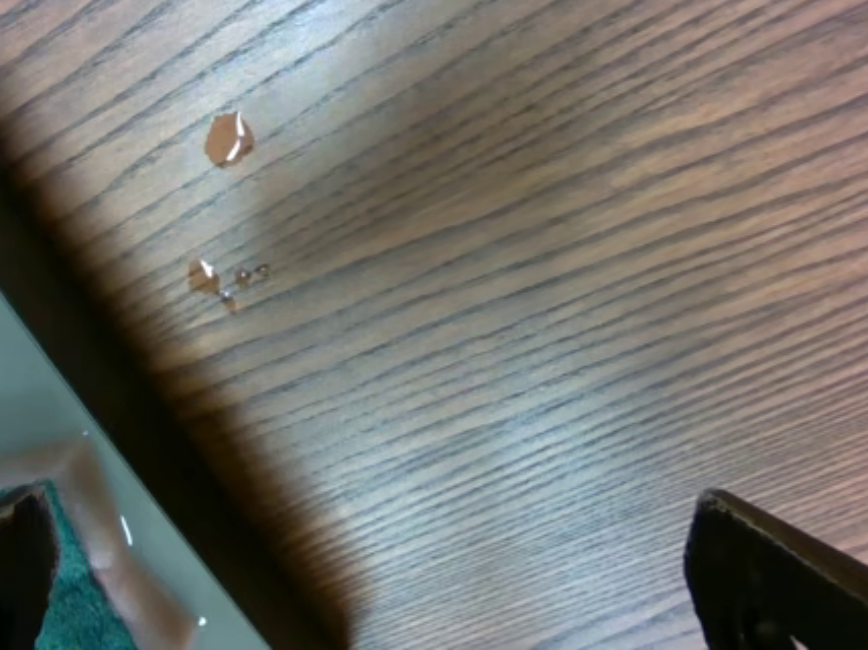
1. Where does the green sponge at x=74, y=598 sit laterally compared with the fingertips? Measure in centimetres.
Roughly 9.6 cm to the left for the green sponge at x=74, y=598.
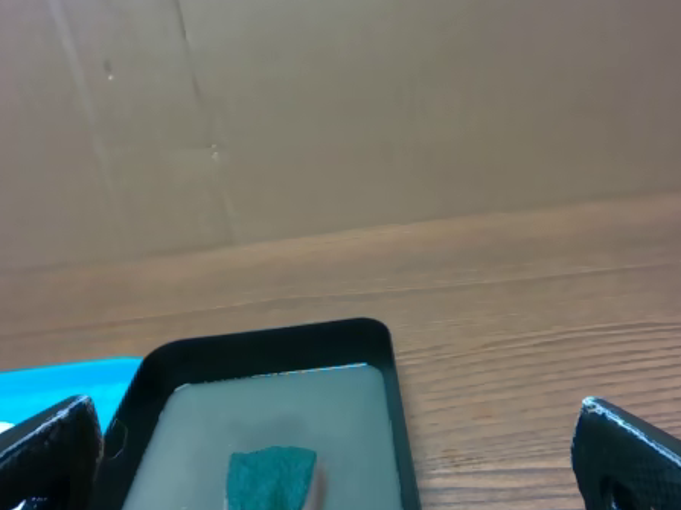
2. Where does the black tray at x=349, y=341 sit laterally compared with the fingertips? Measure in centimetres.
Roughly 1.0 cm to the right for the black tray at x=349, y=341.
